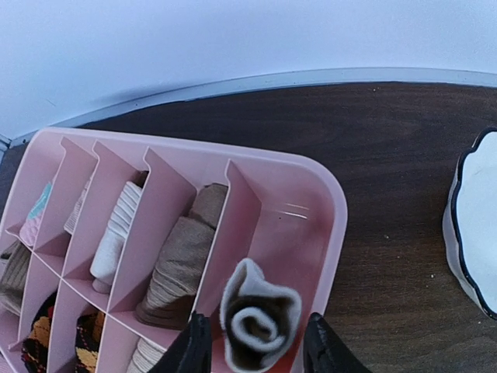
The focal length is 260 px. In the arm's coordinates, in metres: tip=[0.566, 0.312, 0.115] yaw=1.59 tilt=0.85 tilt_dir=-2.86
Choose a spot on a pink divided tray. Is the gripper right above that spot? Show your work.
Pink divided tray: at (283, 217)
Spot straight below the gripper: (293, 307)
Error right in the image ≈ -0.004 m
Error up in the image ≈ 0.069 m
Image right, in the arm's axes = (cos(yaw), sin(yaw)) = (cos(1.59), sin(1.59)) = (-0.019, 1.000)
Image up, in the arm's axes = (-sin(yaw), cos(yaw)) = (-1.000, -0.019)
Move = error right · image right + error up · image up = -0.004 · (-0.019, 1.000) + 0.069 · (-1.000, -0.019) = (-0.069, -0.005) m
Target = tip + move = (0.566, 0.312) + (-0.069, -0.005) = (0.497, 0.307) m
Length of the move = √((-0.069)² + (-0.005)²) = 0.069 m
Lined up (within 0.02 m)? 0.069 ≥ 0.02, so no
